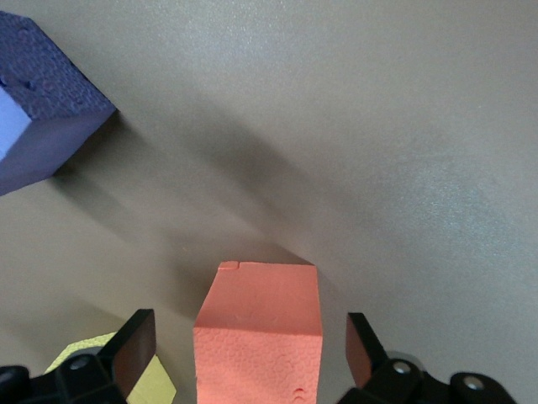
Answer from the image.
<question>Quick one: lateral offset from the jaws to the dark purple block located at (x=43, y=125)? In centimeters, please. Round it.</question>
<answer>Left: 8 cm.</answer>
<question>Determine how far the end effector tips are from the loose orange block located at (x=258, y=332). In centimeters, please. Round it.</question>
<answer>Approximately 2 cm.</answer>
